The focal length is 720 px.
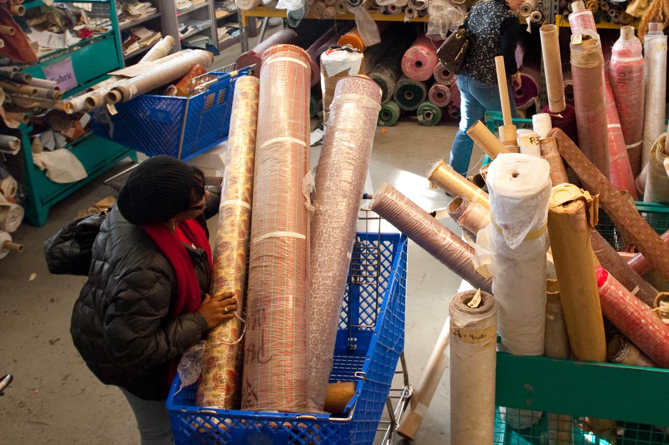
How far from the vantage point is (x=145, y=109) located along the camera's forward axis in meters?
3.93

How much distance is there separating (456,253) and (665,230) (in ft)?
3.67

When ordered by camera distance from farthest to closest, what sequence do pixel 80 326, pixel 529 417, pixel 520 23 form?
pixel 520 23, pixel 529 417, pixel 80 326

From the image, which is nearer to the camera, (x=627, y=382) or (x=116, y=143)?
(x=627, y=382)

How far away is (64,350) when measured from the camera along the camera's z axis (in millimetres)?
3201

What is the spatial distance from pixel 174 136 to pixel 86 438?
1795mm

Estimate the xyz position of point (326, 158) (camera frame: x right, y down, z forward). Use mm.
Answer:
(-28, -203, 2298)

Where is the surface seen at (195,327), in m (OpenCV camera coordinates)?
(-0.36, 0.27, 1.84)

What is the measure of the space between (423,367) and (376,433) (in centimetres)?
56

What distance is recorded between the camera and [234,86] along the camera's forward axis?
8.49ft

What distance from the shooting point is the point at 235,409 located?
74.8 inches

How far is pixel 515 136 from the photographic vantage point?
8.81 ft

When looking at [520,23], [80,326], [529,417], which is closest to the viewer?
[80,326]

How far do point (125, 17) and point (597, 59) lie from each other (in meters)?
5.02

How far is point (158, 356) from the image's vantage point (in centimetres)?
177

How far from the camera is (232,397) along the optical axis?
6.26 ft

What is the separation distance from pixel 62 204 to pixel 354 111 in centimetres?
290

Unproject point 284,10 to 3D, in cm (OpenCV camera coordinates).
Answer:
(-40, -167, 560)

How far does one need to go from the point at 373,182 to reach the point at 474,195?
241 cm

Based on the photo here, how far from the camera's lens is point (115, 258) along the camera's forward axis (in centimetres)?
180

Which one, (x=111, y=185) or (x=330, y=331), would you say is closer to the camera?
(x=330, y=331)

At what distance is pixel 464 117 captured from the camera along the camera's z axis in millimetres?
4228

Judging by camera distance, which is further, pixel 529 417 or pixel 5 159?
pixel 5 159
